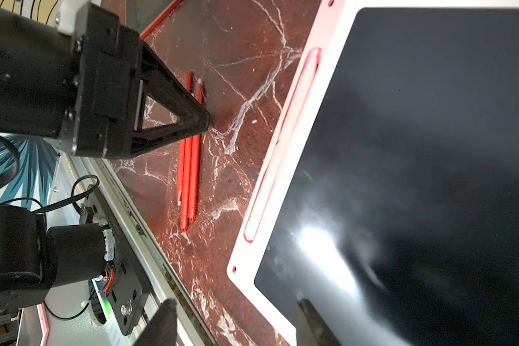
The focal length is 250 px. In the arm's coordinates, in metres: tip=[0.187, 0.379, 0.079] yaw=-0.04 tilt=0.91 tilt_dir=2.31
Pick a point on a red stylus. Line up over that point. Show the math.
Red stylus: at (198, 86)
Going straight down, the gripper lands at: (311, 276)
Gap right in the image ≈ -0.100 m
Gap up in the image ≈ 0.134 m
Image right, in the arm's axes = (cos(yaw), sin(yaw)) = (cos(-0.04), sin(-0.04)) = (0.999, -0.040)
Image up, in the arm's axes = (-sin(yaw), cos(yaw)) = (0.040, 0.999)
Move = gap right × image right + gap up × image up = -0.100 × (0.999, -0.040) + 0.134 × (0.040, 0.999) = (-0.095, 0.138) m
New position = tip + move = (0.187, 0.379) + (-0.095, 0.138) = (0.092, 0.517) m
Distance to move = √((-0.095)² + 0.138²) = 0.168 m
Lined up before moving (within 0.02 m)? 0.168 ≥ 0.02, so no
